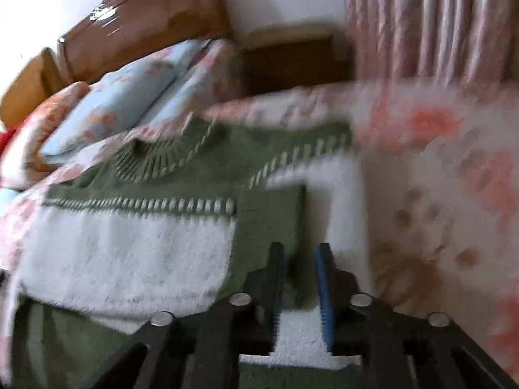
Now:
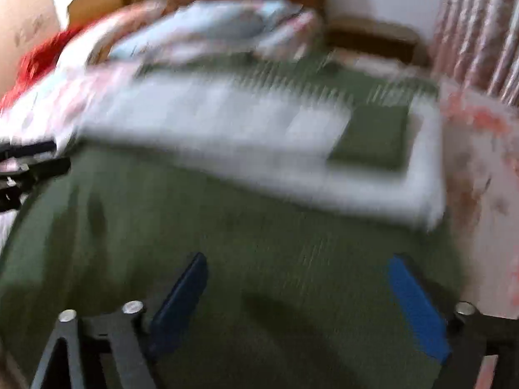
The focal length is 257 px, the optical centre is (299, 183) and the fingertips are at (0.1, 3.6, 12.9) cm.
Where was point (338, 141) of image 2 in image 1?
[230, 258]
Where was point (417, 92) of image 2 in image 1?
[316, 151]
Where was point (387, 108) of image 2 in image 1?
[278, 190]
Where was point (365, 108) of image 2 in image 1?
[254, 193]
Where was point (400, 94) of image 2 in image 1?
[295, 159]
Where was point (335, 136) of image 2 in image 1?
[224, 252]
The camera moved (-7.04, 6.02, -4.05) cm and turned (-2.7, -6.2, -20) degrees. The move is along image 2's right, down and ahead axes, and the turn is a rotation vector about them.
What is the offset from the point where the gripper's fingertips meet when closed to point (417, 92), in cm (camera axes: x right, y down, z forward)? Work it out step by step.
Match in image 1: (316, 151)
Lens distortion: too large to triangulate
Depth ≈ 21.2 cm
Right of the camera ≈ 11.1 cm
Down from the camera ≈ -8.5 cm
From the fingertips = (right, down, depth) - fingertips = (11.1, -8.5, 21.2) - (0.1, 3.6, 12.9) = (11.0, -12.1, 8.3) cm
If I closed now, would that point be between the fingertips? no
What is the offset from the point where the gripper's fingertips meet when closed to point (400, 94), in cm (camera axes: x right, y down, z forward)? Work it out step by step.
Match in image 1: (295, 159)
Lens distortion: too large to triangulate
Depth ≈ 21.4 cm
Right of the camera ≈ 9.3 cm
Down from the camera ≈ -8.2 cm
From the fingertips = (right, down, depth) - fingertips = (9.3, -8.2, 21.4) - (0.1, 3.6, 12.9) = (9.2, -11.8, 8.5) cm
If I closed now, would that point be between the fingertips? no
